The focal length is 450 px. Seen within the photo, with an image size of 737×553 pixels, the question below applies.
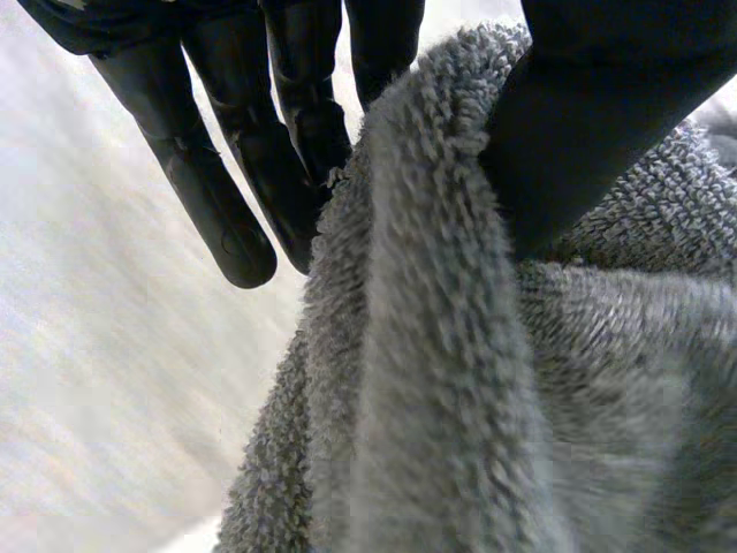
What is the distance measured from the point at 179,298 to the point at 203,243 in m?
0.083

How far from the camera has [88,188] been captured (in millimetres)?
548

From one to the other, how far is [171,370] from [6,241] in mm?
230

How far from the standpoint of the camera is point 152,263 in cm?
57.9

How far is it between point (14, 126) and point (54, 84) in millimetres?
73

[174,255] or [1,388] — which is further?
[174,255]

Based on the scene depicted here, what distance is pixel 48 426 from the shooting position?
0.489m

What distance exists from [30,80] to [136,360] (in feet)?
1.165

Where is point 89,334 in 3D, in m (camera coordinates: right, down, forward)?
(-0.328, 0.063, 0.525)

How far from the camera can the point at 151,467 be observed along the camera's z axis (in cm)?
54.0

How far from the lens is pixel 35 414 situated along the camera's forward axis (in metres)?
0.484

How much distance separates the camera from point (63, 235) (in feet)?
1.726

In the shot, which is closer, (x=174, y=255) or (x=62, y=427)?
(x=62, y=427)

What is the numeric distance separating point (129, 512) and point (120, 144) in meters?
0.450

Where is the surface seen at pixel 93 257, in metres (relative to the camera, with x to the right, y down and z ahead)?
(-0.332, -0.028, 0.541)

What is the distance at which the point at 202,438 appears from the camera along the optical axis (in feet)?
1.900

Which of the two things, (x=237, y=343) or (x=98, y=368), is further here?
(x=237, y=343)

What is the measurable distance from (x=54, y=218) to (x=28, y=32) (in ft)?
0.746

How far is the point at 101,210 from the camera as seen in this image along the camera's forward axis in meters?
0.554

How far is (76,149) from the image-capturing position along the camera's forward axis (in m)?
0.547

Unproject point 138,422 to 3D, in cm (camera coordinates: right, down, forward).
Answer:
(-27.8, 17.1, 54.0)
